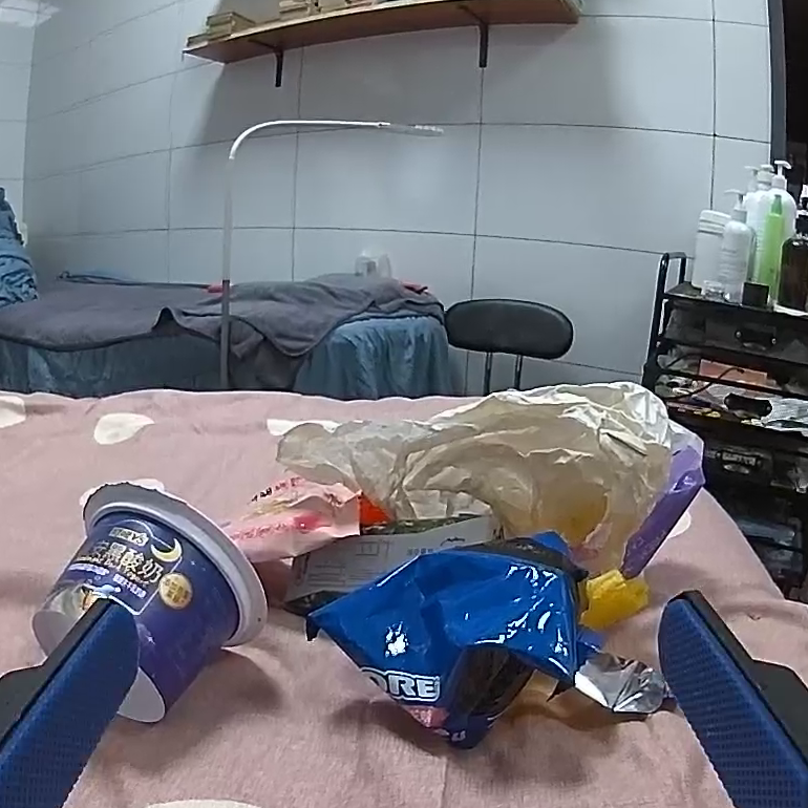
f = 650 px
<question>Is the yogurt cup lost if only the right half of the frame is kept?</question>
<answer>yes</answer>
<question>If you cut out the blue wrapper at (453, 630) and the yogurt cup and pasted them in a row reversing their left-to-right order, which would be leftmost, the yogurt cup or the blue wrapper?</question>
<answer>the blue wrapper</answer>
